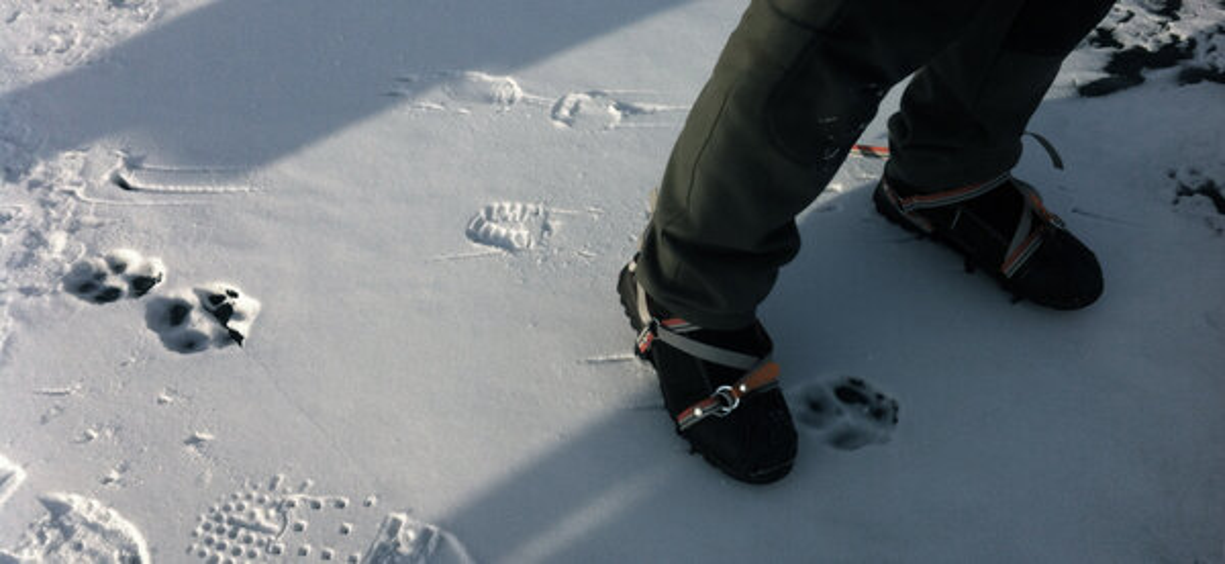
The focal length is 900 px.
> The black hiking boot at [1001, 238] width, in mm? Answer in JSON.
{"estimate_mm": 108}
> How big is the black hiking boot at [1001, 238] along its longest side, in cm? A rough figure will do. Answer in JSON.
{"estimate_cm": 28}
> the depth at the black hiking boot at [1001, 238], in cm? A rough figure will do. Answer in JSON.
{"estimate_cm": 104}
